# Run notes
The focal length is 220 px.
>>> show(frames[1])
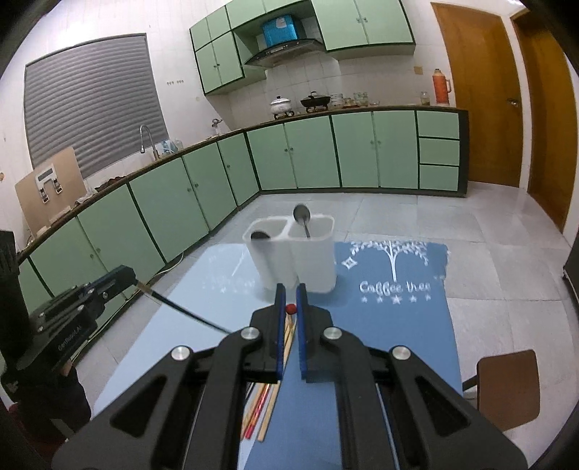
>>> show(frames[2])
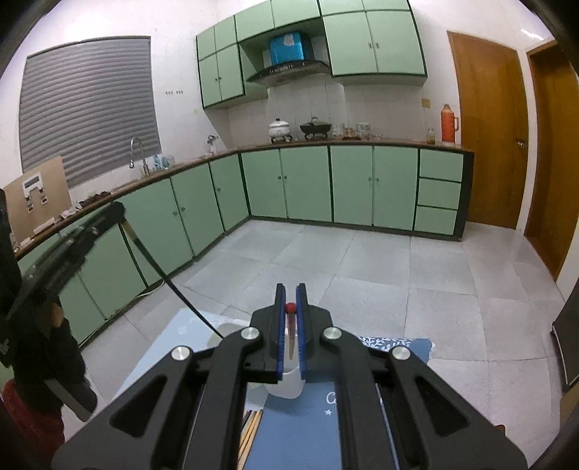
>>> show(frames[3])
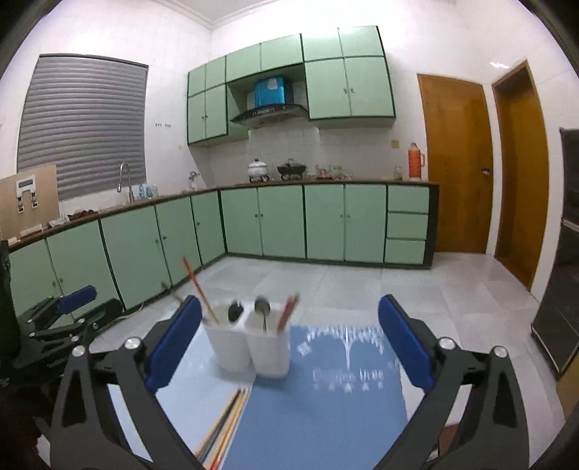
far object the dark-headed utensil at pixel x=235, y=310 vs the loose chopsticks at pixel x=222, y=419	dark-headed utensil
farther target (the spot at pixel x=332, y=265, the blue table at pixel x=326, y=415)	spot at pixel x=332, y=265
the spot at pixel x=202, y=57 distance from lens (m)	2.24
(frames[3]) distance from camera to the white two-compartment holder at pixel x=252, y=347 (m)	0.33
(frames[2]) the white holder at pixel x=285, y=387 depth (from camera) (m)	0.29
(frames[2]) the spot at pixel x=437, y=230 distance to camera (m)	1.55
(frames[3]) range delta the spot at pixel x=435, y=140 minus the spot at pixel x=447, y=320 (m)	0.76
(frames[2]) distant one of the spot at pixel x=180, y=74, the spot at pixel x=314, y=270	spot at pixel x=180, y=74
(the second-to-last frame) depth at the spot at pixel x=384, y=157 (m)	1.52
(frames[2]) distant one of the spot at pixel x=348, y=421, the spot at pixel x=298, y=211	spot at pixel x=298, y=211
